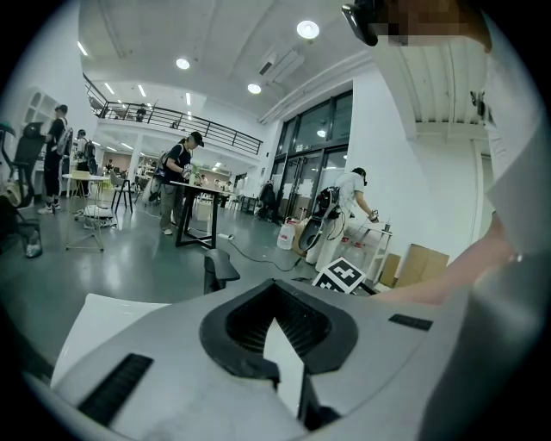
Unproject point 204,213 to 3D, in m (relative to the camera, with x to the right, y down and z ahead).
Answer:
(-1.569, -0.033, 2.762)

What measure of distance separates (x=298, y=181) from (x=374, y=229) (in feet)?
9.811

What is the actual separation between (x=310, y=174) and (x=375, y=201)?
2.230 metres

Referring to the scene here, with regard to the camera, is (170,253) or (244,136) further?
(244,136)

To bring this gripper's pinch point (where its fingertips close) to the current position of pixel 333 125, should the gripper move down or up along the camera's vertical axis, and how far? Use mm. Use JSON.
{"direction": "up", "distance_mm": 2758}

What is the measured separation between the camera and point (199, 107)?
4.411 metres

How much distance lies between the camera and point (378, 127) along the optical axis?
6.006ft

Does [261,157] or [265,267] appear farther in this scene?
[261,157]

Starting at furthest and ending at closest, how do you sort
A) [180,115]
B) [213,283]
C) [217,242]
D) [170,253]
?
1. [180,115]
2. [217,242]
3. [170,253]
4. [213,283]

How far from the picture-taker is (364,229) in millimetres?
1751

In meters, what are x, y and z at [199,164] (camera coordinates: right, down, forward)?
(-0.818, -0.564, 1.272)

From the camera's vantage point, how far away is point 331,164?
320.0 cm

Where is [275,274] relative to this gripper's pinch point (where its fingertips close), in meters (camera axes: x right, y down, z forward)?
(0.027, 0.632, 1.289)

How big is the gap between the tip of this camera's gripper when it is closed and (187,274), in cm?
124.4

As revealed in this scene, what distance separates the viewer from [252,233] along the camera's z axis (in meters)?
2.793

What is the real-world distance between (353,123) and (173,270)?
3.969 metres

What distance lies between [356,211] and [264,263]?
1.857 m

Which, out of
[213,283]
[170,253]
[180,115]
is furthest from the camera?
[180,115]

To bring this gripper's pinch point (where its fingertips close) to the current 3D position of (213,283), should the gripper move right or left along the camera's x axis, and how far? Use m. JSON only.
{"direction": "left", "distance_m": 0.113}

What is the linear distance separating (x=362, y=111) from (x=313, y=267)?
134.70 inches

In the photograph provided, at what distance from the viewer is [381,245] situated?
5.159 feet

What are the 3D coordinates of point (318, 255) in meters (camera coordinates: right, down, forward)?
(0.676, 0.611, 1.821)

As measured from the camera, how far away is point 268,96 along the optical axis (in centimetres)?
440.4

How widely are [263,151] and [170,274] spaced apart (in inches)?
241.42

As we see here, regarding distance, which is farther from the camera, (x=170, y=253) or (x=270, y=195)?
(x=270, y=195)

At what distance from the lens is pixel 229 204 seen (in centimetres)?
630.3

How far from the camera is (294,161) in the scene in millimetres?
4457
